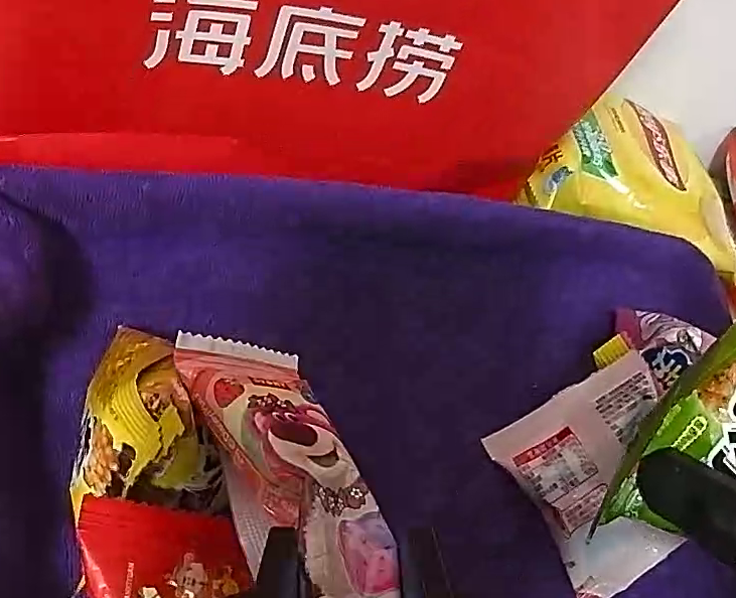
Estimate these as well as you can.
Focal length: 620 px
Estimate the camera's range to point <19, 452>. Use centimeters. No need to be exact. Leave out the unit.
14

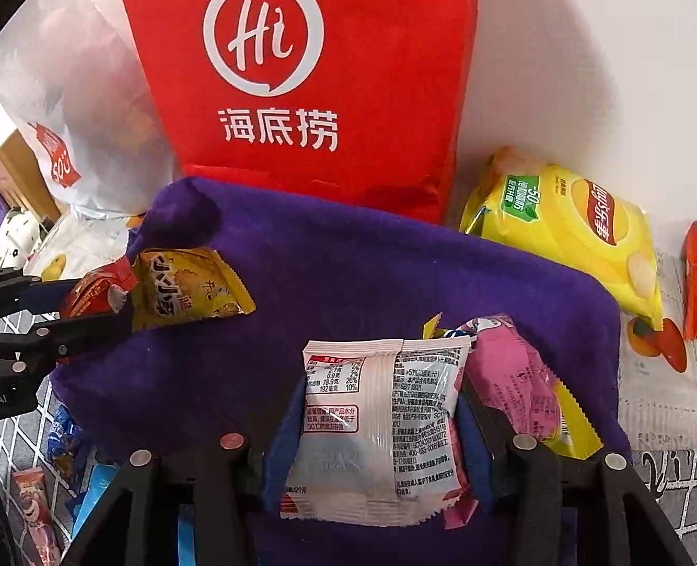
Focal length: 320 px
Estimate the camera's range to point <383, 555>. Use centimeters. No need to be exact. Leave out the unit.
11

